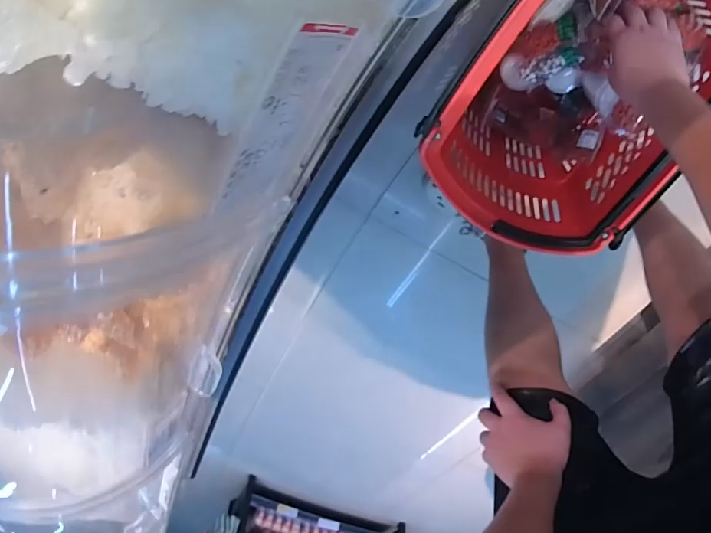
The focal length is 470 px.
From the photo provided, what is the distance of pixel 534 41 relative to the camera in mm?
580

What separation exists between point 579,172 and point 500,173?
0.136 m

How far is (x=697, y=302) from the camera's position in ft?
1.683

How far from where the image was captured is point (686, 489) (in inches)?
15.90

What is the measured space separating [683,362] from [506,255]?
432mm

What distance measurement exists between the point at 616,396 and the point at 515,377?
2.156 ft

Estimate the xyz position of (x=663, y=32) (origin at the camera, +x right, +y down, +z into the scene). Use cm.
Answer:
(31.2, -26.1, 38.1)

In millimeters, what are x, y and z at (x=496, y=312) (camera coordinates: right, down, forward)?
(244, 81, 794)

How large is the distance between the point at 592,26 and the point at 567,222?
0.989ft

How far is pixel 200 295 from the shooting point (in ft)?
1.312

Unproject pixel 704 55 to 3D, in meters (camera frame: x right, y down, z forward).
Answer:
(0.471, -0.314, 0.483)

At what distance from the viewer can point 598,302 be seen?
1116mm

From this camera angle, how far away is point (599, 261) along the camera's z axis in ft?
3.421

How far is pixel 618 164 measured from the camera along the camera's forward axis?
0.627 meters

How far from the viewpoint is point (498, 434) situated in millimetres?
552

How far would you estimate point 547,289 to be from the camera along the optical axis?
109.5cm
